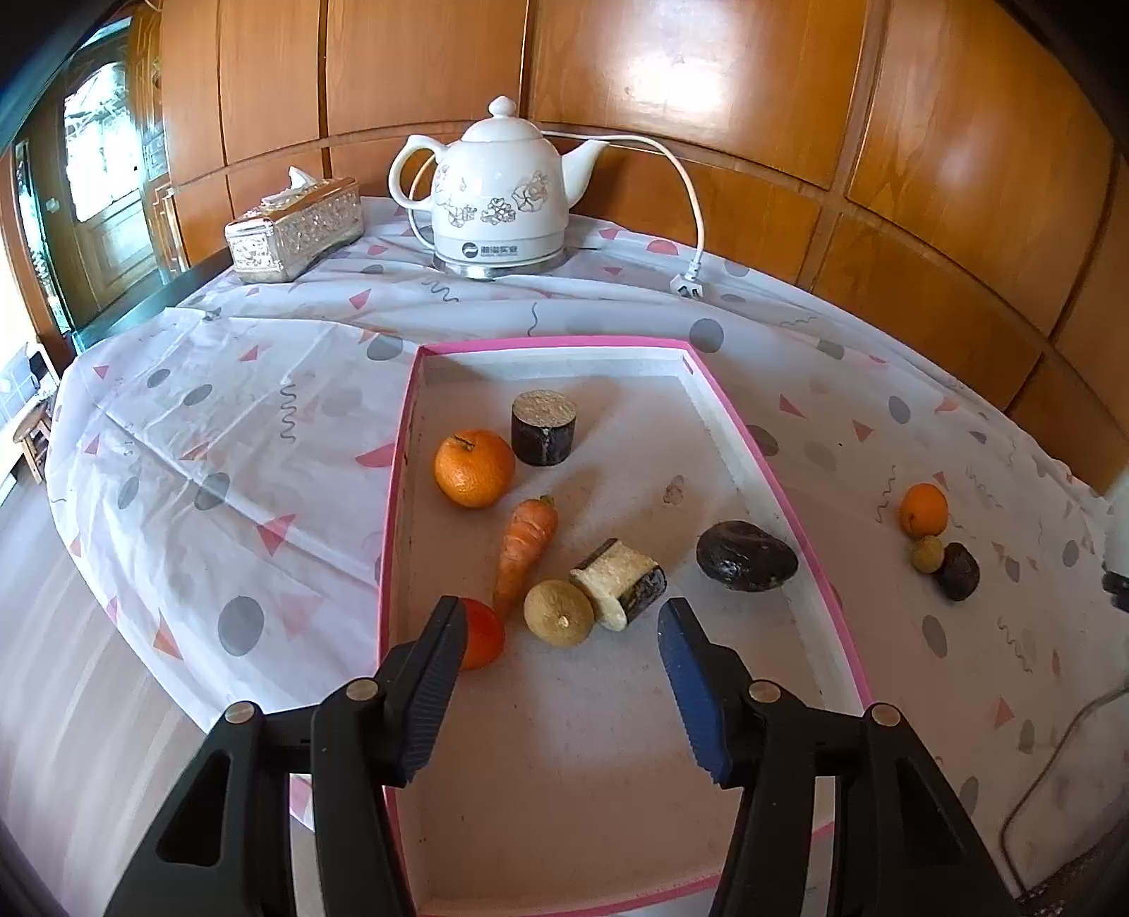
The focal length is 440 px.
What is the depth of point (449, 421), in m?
0.257
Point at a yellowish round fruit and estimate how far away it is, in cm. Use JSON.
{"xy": [558, 613], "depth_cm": 16.3}
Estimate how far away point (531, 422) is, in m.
0.222
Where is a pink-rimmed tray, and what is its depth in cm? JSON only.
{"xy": [734, 422], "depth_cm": 24.0}
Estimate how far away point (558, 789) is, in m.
0.137
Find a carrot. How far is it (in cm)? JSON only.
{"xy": [524, 551], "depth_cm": 18.7}
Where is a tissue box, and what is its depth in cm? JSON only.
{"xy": [297, 228], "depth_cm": 38.9}
